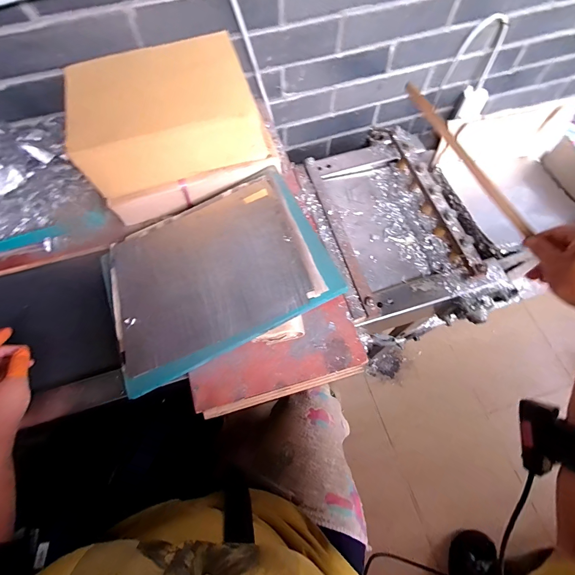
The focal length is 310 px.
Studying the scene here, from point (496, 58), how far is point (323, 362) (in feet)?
2.603

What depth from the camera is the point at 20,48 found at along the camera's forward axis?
45.0cm

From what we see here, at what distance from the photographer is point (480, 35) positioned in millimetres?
647

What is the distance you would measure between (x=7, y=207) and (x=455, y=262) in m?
0.685

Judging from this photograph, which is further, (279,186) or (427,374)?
(427,374)

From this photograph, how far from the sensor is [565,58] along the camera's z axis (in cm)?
77.9

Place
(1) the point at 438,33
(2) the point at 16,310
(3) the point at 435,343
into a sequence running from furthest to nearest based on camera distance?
(3) the point at 435,343
(1) the point at 438,33
(2) the point at 16,310

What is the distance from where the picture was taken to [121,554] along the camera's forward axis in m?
0.243

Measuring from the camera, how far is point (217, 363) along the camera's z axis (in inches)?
16.52

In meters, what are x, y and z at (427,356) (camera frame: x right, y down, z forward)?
(0.443, 0.218, 0.998)

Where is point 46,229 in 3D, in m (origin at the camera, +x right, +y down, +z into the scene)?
(-0.375, -0.090, 0.489)

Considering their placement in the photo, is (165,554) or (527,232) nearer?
(165,554)

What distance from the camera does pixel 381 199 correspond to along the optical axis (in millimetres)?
545

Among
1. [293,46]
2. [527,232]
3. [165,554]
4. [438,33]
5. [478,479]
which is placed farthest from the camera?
[478,479]

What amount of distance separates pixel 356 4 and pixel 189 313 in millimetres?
586

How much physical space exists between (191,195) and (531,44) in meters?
0.837

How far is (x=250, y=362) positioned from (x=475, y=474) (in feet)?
2.492

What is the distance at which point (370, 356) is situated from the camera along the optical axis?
97.2 cm

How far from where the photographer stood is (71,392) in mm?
423

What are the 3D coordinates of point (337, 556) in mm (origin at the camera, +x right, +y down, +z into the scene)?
(63, 335, 391)

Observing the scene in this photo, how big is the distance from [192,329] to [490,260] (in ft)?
1.472

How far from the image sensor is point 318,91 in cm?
66.4

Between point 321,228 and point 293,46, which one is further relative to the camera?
point 293,46
